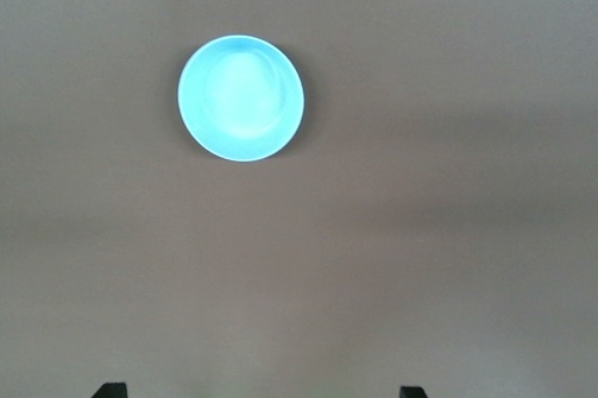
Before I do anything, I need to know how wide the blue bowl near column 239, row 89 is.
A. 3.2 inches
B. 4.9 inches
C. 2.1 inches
B. 4.9 inches
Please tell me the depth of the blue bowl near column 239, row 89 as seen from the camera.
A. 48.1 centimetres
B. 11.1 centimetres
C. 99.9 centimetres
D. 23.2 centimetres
A. 48.1 centimetres
